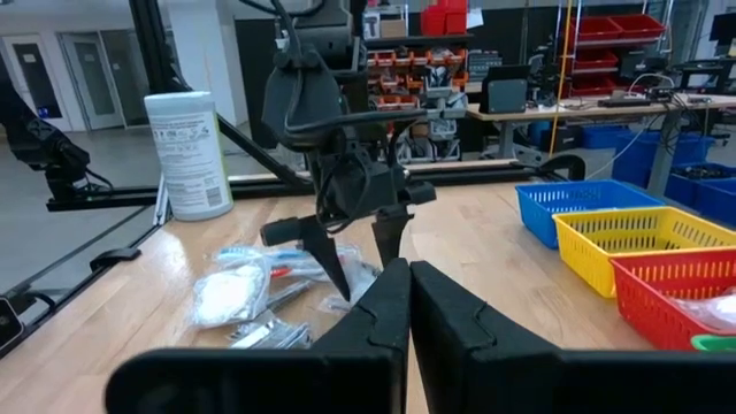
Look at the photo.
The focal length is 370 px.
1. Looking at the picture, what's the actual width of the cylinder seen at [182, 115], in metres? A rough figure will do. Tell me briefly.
The real-world width of the cylinder seen at [182, 115] is close to 0.10 metres.
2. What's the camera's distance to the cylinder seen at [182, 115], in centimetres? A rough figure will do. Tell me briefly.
The range from the camera to the cylinder seen at [182, 115] is 58 centimetres.
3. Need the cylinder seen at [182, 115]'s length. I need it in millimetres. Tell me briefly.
The longest measurement of the cylinder seen at [182, 115] is around 207 millimetres.
